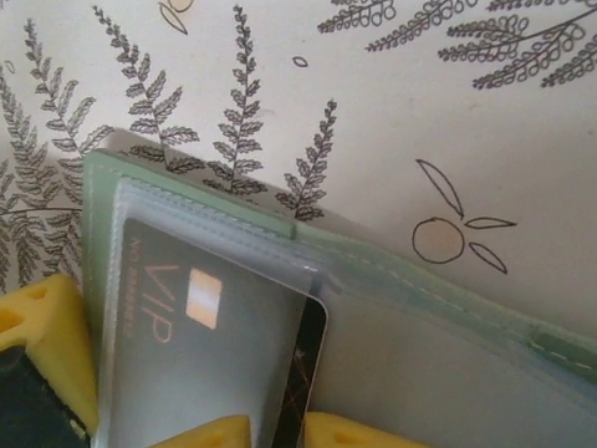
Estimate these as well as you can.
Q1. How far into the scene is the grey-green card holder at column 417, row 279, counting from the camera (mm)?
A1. 83 mm

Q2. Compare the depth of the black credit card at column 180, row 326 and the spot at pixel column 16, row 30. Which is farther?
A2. the spot at pixel column 16, row 30

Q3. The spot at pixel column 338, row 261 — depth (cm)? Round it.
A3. 9 cm

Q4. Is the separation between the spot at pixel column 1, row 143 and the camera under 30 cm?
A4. yes

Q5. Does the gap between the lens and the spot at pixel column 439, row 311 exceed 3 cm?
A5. yes

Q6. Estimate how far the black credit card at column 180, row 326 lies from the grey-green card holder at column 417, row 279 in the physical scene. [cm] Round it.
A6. 6 cm

